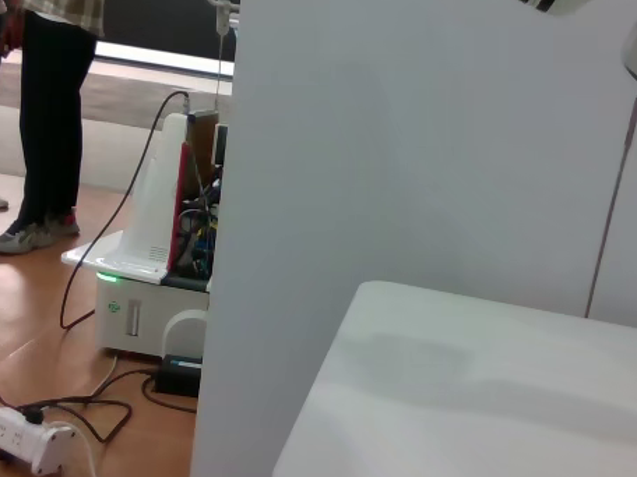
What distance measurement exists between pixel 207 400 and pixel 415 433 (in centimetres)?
45.3

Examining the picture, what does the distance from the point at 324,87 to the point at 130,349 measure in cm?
152.6

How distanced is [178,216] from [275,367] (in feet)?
4.254

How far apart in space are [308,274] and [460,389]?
292 mm

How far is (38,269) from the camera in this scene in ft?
8.730

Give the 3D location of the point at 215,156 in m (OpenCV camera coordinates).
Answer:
(-0.265, -0.212, 2.190)

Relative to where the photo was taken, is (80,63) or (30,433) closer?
(30,433)

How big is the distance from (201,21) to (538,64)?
4306mm

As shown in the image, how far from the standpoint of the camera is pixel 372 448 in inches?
18.77

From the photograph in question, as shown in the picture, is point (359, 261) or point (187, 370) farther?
point (187, 370)

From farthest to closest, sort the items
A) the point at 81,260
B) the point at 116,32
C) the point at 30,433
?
the point at 116,32, the point at 81,260, the point at 30,433

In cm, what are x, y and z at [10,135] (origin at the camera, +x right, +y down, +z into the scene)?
(-137.4, -46.0, 383.5)

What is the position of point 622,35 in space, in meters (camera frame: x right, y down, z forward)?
(0.251, -0.168, 0.697)

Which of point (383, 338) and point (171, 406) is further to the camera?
point (171, 406)

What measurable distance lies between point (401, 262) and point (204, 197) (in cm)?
138.0

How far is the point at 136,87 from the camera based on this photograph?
5213 mm

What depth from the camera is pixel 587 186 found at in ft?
2.414

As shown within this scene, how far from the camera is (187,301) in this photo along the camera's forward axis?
2.093 meters

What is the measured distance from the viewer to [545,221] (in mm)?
753

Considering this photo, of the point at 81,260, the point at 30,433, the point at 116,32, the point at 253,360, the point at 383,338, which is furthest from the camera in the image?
the point at 116,32

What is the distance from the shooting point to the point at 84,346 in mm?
2210

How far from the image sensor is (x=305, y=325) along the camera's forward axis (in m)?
0.848

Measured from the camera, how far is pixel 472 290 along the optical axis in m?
0.786
